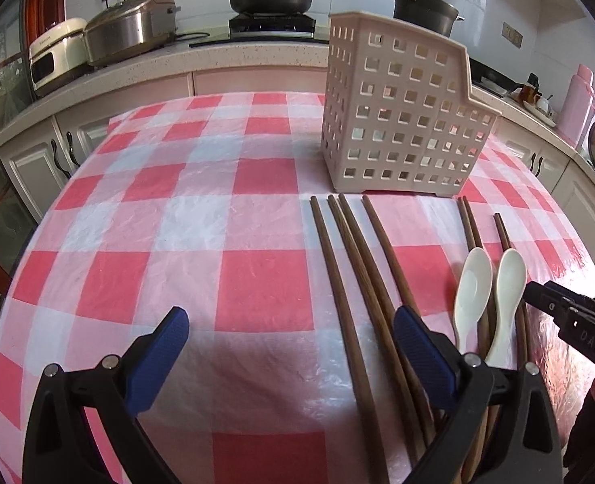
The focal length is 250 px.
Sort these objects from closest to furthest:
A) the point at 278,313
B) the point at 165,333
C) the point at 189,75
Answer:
the point at 165,333, the point at 278,313, the point at 189,75

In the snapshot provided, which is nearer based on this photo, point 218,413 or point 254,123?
point 218,413

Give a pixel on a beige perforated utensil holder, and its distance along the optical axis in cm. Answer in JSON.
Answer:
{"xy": [398, 122], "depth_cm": 16.0}

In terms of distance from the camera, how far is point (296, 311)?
0.143 metres

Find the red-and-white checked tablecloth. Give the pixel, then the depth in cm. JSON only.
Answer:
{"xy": [171, 224], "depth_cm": 18.0}

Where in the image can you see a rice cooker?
(131, 26)

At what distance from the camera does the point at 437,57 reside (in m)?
0.116

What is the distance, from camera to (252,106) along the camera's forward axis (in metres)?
0.346

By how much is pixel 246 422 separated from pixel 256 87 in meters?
0.477

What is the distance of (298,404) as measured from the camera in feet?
0.355

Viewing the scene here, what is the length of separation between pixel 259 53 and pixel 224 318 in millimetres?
406

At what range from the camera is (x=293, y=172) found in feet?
0.756

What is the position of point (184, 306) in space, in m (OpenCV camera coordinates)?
(-0.069, 0.040, 0.138)

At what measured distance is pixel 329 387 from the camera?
11.5cm

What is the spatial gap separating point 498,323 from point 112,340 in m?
0.257

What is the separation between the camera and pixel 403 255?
0.572 feet

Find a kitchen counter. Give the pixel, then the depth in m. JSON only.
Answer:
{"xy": [212, 57], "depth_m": 0.319}

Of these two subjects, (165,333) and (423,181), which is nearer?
(165,333)

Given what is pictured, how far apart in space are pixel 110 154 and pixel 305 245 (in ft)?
0.980

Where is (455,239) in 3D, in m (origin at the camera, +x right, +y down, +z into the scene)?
(0.139, -0.001, 0.189)

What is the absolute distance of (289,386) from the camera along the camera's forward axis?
0.114 m
